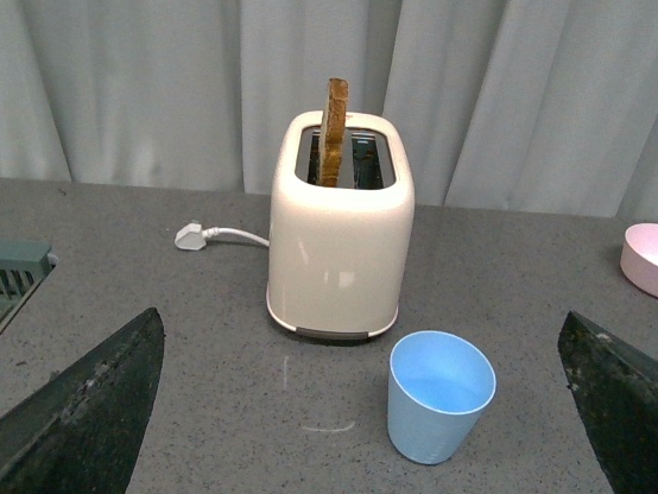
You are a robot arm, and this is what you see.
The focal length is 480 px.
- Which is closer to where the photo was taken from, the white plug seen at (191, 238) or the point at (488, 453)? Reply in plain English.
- The point at (488, 453), it seems.
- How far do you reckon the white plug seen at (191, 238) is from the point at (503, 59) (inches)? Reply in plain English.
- Approximately 17.5 inches.
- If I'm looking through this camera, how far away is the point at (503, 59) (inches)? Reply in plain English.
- Close to 23.1 inches.
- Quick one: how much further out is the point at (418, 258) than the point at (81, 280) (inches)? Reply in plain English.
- That's about 3.2 inches.
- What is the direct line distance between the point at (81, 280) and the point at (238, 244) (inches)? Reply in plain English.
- My estimate is 7.4 inches.
